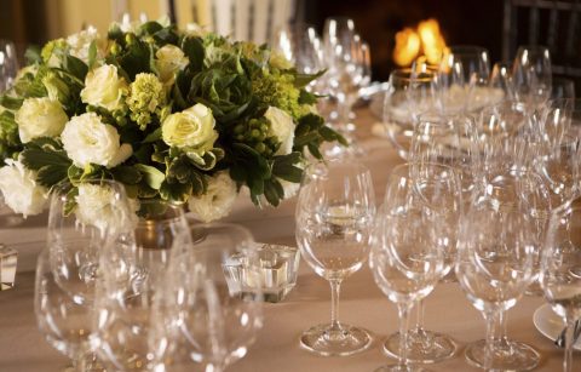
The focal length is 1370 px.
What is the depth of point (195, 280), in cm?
123.0
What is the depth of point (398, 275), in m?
1.39
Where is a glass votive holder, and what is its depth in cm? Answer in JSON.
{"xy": [265, 274], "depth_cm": 156.3}
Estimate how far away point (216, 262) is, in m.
1.25
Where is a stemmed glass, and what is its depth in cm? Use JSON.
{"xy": [334, 242], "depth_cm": 148.2}
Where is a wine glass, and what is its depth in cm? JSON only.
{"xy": [444, 240], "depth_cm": 141.1}
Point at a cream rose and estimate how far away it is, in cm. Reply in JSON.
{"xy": [93, 142], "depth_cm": 154.2}
